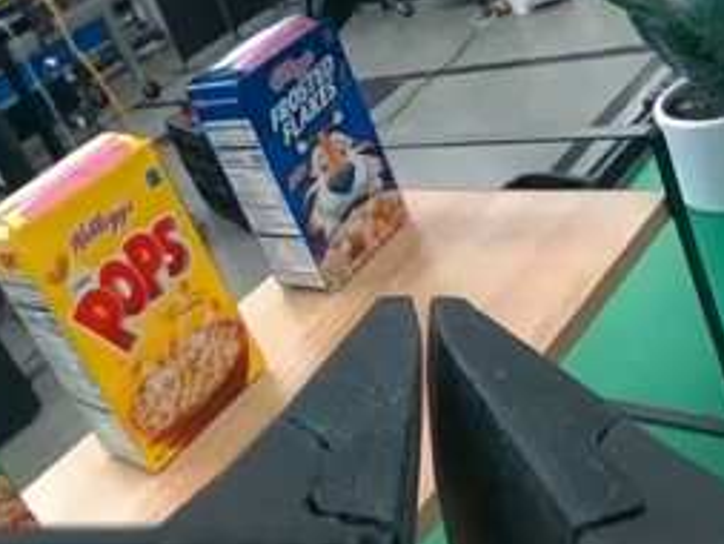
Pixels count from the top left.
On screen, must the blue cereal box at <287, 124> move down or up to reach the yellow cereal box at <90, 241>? Down
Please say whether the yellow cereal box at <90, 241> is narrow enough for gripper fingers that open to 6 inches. Yes
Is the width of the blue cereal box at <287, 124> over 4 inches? No
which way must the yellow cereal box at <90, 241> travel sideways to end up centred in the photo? Right
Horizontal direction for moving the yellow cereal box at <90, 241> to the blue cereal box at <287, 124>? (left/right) Right
